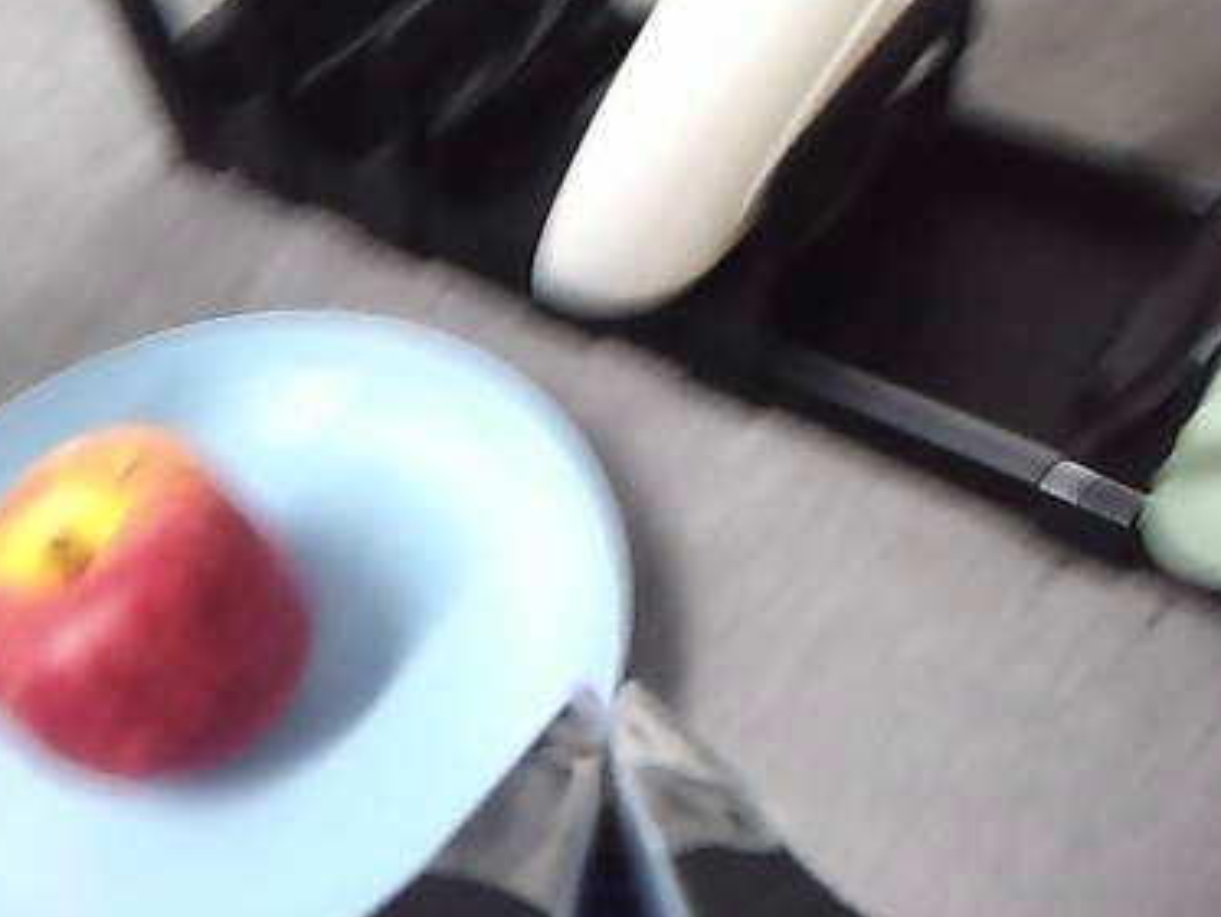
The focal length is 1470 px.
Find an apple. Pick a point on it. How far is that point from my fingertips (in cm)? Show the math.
Where the fingertips would meet: pixel (620, 805), depth ~ 12.3 cm
Apple: pixel (129, 617), depth ~ 29.0 cm
Forward = object depth - fingertip depth = 29.0 - 12.3 = 16.7 cm
Right of the fingertips ~ -9.5 cm
Down from the fingertips ~ 0.3 cm
Distance = sqrt(forward**2 + right**2 + down**2) = sqrt(16.7**2 + (-9.5)**2 + 0.3**2) = 19.2 cm
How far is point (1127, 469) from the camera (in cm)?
34.1
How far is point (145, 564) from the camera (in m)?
0.294
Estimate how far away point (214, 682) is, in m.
0.303
